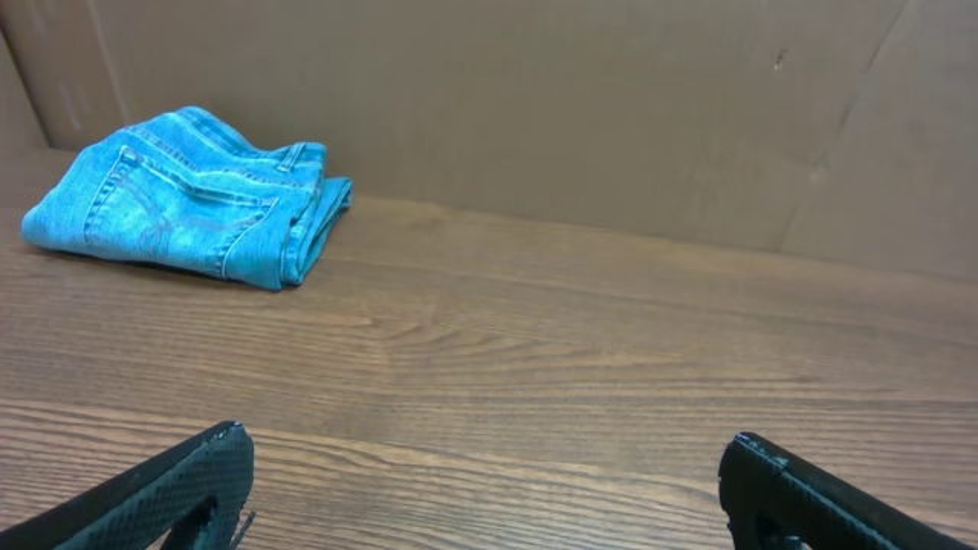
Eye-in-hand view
How much more forward travel do the fingers need to be level with the jeans at 191,194? Use a full sentence.
Answer:
Along where the gripper points, the separation between its tips and the jeans at 191,194 is 34.2 cm.
Does reaching the jeans at 191,194 mean moving the hand left or right? Use a full sentence.
Answer:
The lateral correction needed for the jeans at 191,194 is to the left.
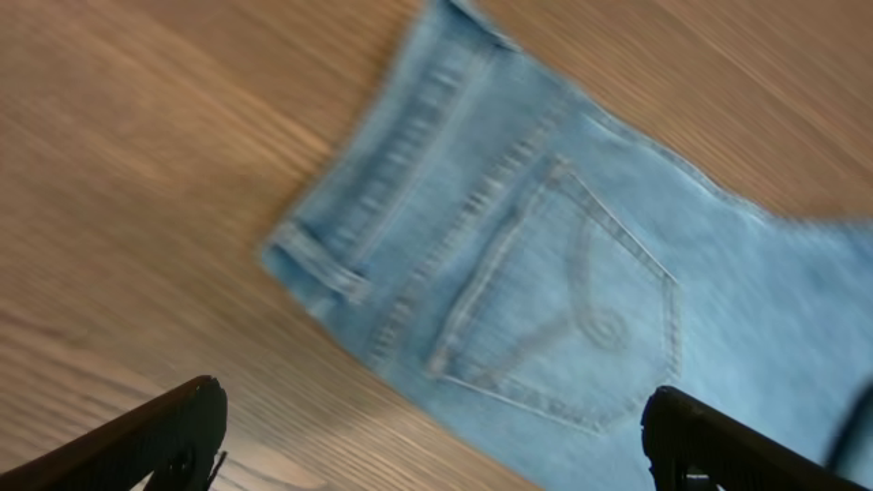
How much more forward travel do the fingers need to be level with the back pocket at 566,307? Use a full sentence.
Answer:
Along where the gripper points, the separation between its tips and the back pocket at 566,307 is 16.4 cm.
Does reaching the back pocket at 566,307 mean moving the hand left or right? Use a full sentence.
Answer:
The lateral correction needed for the back pocket at 566,307 is to the right.
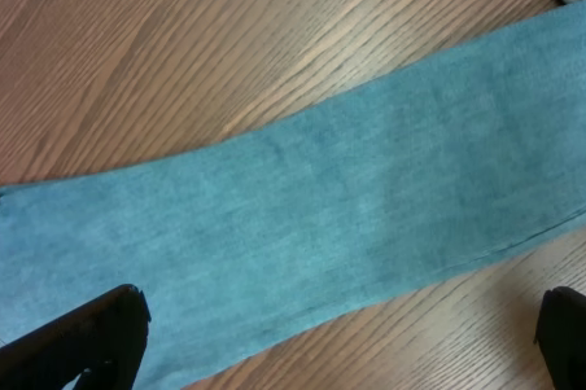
How much more forward travel do the fingers need to be level with the leg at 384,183? Use a full sentence.
Answer:
Along where the gripper points, the separation between its tips and the leg is 24.2 cm.
Does reaching the leg mean moving the hand left or right? Use a full sentence.
Answer:
The lateral correction needed for the leg is to the right.
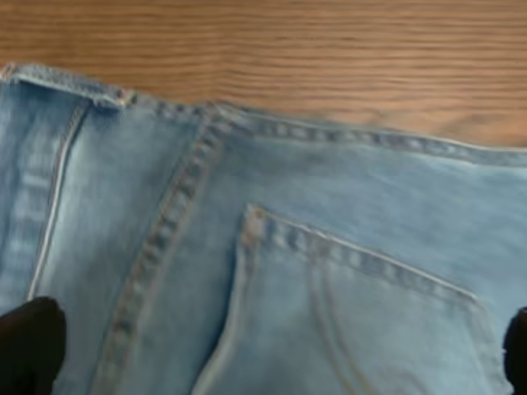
How much more forward travel do the fingers need to be level with the pocket at 360,330? Use a full sentence.
Answer:
Along where the gripper points, the separation between its tips and the pocket at 360,330 is 9.4 cm.
Does reaching the pocket at 360,330 mean moving the hand left or right? Use a full sentence.
Answer:
The lateral correction needed for the pocket at 360,330 is to the right.
